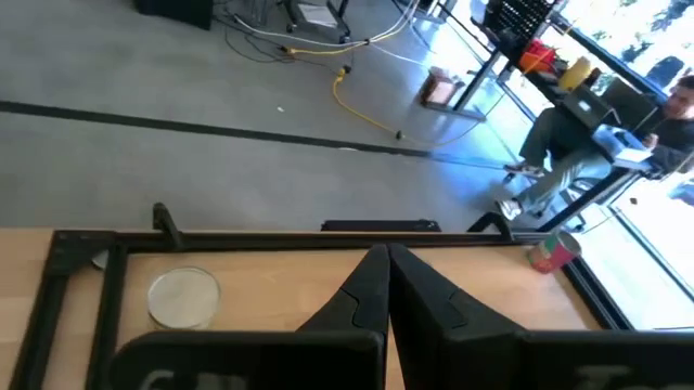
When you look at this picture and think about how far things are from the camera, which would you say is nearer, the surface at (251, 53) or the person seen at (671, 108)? the person seen at (671, 108)
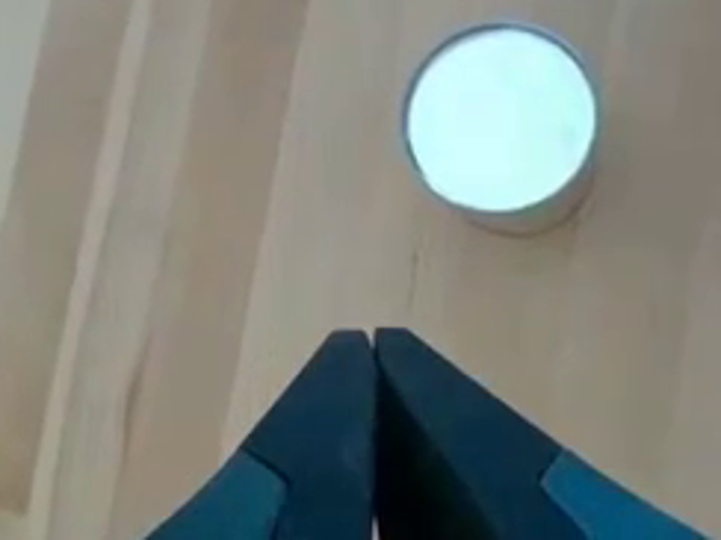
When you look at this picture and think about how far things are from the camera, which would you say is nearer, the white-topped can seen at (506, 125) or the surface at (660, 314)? the white-topped can seen at (506, 125)
